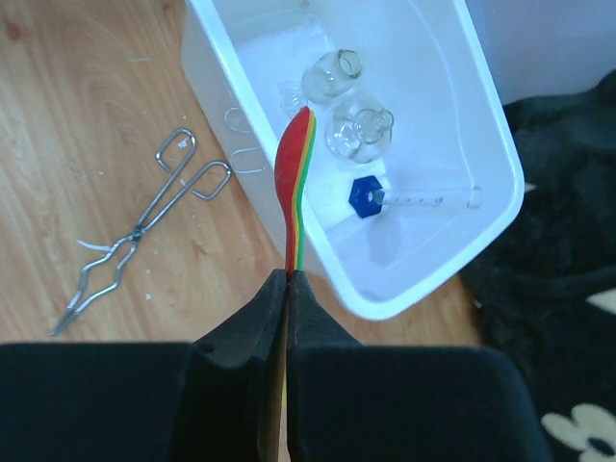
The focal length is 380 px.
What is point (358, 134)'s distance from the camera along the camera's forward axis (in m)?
0.43

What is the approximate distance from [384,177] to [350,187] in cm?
5.5

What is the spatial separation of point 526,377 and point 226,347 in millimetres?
514

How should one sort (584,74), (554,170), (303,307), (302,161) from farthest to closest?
(584,74) > (554,170) > (302,161) > (303,307)

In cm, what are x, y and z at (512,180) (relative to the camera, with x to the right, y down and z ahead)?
(20.1, -4.7, 36.1)

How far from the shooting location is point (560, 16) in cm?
49.1

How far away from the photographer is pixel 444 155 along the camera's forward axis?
0.42m

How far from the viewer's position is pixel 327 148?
0.47 meters

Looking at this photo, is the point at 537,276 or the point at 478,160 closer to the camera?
the point at 478,160

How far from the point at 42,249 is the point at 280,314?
1.149 feet

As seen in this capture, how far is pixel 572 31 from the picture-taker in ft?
1.60

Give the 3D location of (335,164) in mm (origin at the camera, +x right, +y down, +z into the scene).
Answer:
(39, -82, 477)

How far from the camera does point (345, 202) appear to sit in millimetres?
484

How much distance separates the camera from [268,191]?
0.35 metres

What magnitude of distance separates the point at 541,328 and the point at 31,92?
58.6 cm

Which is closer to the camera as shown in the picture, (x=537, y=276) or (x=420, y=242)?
(x=420, y=242)

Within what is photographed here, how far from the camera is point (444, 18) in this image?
0.34m

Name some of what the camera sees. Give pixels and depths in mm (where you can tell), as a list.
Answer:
- small glass beaker (336, 74)
- white bin (413, 289): 310 mm
- flask (359, 131): 424 mm
